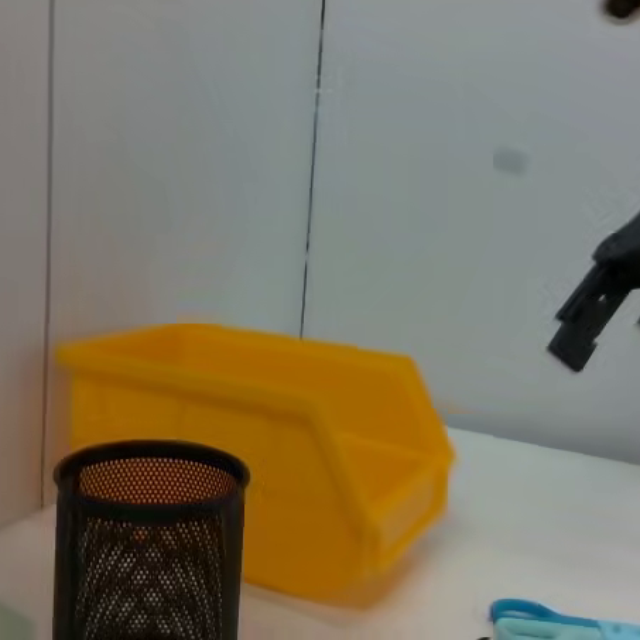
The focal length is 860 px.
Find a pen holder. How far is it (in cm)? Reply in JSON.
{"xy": [150, 548], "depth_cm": 33.2}
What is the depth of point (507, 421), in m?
0.847
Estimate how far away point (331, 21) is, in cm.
86.8
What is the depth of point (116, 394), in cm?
51.0
